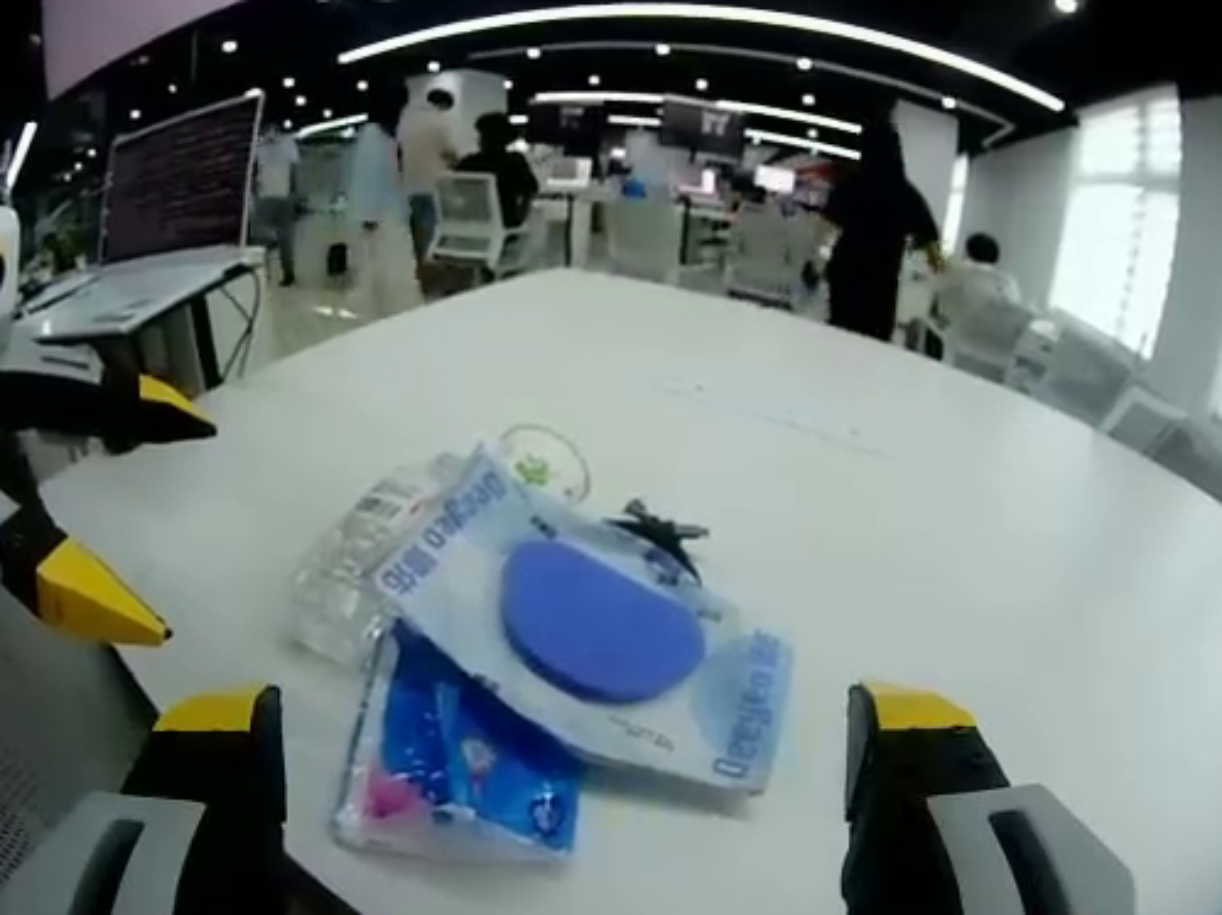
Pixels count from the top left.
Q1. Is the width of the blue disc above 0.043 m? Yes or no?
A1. Yes.

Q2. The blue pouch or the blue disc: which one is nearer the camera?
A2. The blue pouch.

